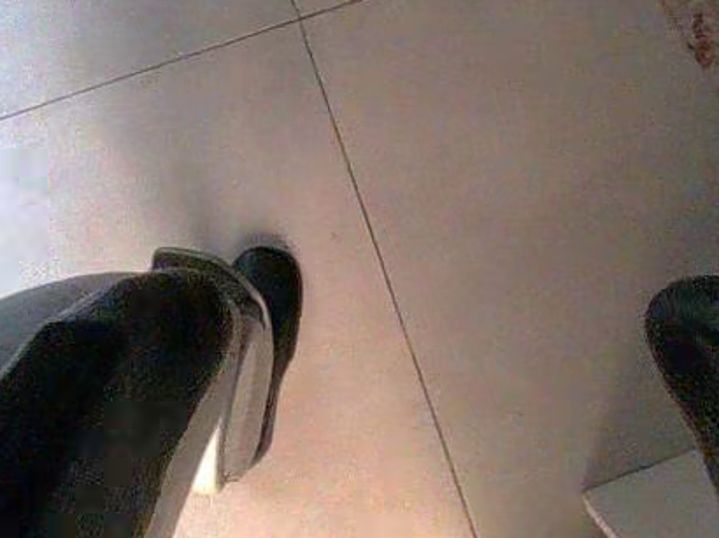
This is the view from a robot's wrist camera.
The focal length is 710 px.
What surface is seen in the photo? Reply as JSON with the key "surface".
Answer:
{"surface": "tiled floor"}
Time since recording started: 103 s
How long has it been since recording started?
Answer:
It has been 103 seconds since recording started.
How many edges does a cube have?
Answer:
A cube has 12 edges.
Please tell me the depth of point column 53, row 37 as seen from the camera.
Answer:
Approximately 61.3 cm.
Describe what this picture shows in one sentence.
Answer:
A downward view shows dark, rounded gripper-like parts at the left and right edges, with a pale object at the lower right, over a floor of large, light tiles with thin dark lines between them.
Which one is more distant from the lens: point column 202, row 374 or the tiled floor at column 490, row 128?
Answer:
The tiled floor at column 490, row 128.
